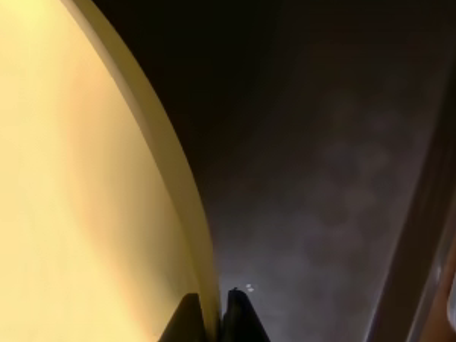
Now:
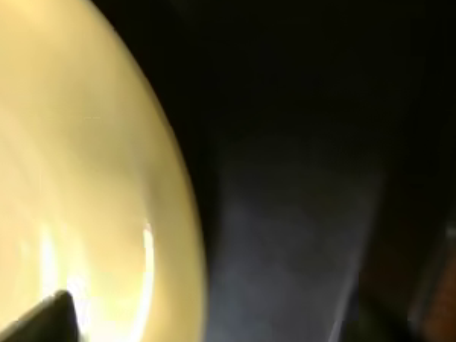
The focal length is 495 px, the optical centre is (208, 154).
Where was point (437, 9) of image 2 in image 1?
[427, 148]
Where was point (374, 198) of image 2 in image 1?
[388, 258]
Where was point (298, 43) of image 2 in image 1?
[343, 163]
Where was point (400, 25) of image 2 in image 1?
[405, 155]
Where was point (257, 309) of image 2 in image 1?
[312, 325]
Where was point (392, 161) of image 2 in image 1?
[400, 236]
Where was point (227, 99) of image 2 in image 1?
[299, 194]
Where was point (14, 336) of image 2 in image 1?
on the gripper
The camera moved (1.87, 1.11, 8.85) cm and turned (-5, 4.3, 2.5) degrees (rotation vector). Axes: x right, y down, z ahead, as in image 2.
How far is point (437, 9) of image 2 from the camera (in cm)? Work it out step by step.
In image 1: (427, 148)
Lens distortion: small
Corrected for the turn = (427, 148) rotated by (5, -4.3, -2.5) degrees = (384, 97)
Shift in y = 97 - 9 = 88 px
Pixels from centre = 97 - 154 = -57 px
Depth = (focal length * move down - pixels from centre * move ahead) / shift = (495 * 1.11 - (-57) * 8.85) / 88 = (549.45 - (-504.45)) / 88 = 1053.9 / 88 = 12.0 cm
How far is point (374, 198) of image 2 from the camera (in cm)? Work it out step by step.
In image 1: (388, 258)
Lens distortion: small
Corrected for the turn = (388, 258) rotated by (5, -4.3, -2.5) degrees = (348, 205)
Shift in x = 348 - 374 = -26 px
Pixels from centre = 348 - 208 = 140 px
Depth = (focal length * move right - pixels from centre * move ahead) / shift = (495 * 1.87 - 140 * 8.85) / (-26) = (925.65 - 1239) / (-26) = -313.35 / (-26) = 12.1 cm
